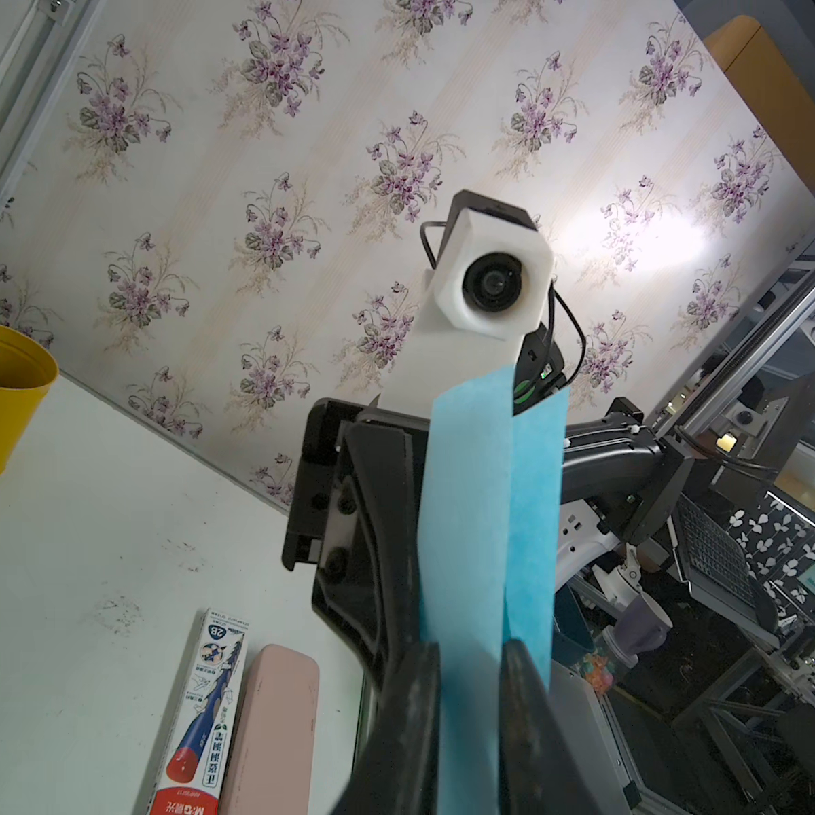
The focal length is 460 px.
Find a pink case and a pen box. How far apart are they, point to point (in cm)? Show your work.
Pink case: at (268, 776), depth ≈ 39.1 cm
Pen box: at (191, 768), depth ≈ 36.9 cm
Difference in the image plane ≈ 5.8 cm
Depth difference = 39.1 - 36.9 = 2.2 cm
Straight-line distance = √(difference in the image plane² + depth difference²) = √(5.8² + 2.2²) = 6.2 cm
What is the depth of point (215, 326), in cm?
73.6
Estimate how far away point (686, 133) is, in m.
0.773
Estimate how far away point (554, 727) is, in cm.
7.1
